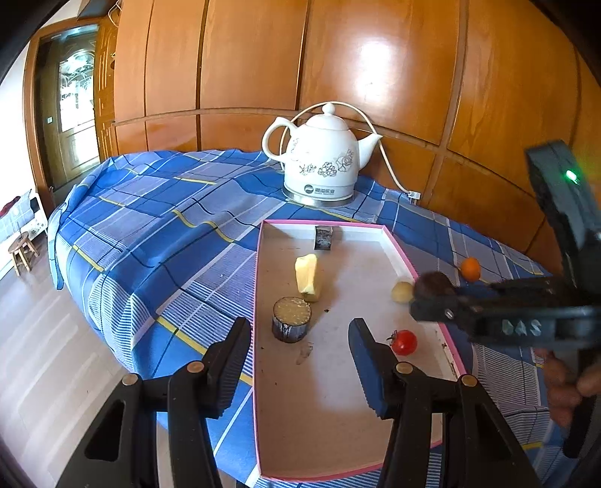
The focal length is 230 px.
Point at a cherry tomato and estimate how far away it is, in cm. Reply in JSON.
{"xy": [404, 342], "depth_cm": 19.1}
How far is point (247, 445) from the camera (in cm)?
13.9
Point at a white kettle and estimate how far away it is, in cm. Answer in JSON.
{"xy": [322, 158], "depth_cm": 37.3}
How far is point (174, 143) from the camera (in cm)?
73.8
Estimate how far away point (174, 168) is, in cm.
56.3
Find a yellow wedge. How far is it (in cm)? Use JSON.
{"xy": [307, 277], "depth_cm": 23.5}
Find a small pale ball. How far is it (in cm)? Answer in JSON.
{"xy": [402, 292], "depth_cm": 24.7}
